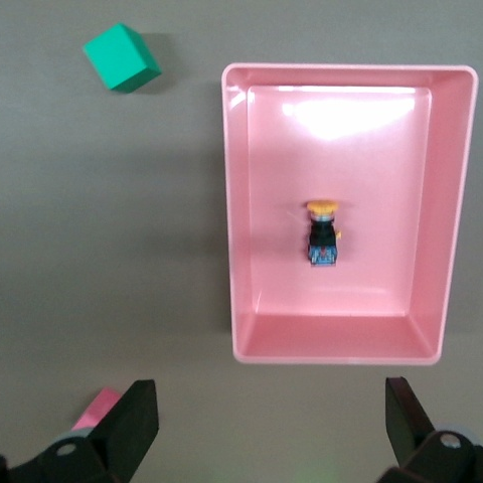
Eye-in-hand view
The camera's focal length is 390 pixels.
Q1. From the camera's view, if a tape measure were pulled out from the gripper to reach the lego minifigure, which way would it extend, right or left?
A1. Right.

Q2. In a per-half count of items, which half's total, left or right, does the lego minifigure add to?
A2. Right.

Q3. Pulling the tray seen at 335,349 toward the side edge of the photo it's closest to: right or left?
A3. Right.

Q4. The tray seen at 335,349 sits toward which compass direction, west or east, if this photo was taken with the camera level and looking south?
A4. West.

